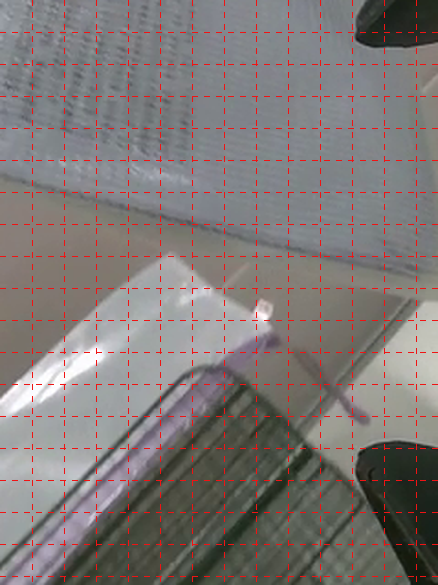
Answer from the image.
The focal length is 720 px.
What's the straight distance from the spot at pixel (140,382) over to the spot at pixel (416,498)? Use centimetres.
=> 41
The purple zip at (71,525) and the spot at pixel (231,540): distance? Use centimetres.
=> 31
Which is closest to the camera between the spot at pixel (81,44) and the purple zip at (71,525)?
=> spot at pixel (81,44)
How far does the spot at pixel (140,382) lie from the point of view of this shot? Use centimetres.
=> 52
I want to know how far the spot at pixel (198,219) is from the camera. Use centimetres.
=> 18
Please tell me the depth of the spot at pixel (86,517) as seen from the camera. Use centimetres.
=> 43
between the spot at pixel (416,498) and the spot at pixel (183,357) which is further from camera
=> spot at pixel (183,357)
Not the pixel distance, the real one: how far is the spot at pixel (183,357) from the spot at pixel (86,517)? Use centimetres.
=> 13
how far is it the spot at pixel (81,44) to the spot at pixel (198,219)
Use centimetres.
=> 6
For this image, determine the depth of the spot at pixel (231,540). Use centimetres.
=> 71
